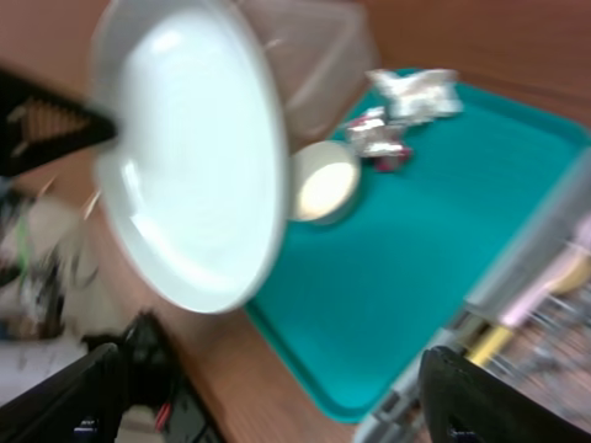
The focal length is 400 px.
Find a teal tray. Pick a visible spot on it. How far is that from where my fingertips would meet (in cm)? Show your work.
Where the fingertips would meet: pixel (271, 366), depth ~ 9.5 cm
Teal tray: pixel (376, 275), depth ~ 48.7 cm
Ahead = object depth - fingertip depth = 48.7 - 9.5 = 39.2 cm
Right of the fingertips ~ 12.6 cm
Down from the fingertips ~ 3.2 cm
Straight-line distance = sqrt(ahead**2 + right**2 + down**2) = sqrt(39.2**2 + 12.6**2 + 3.2**2) = 41.3 cm
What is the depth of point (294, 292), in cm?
54.3
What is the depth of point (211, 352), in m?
0.59
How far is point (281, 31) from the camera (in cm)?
78.0
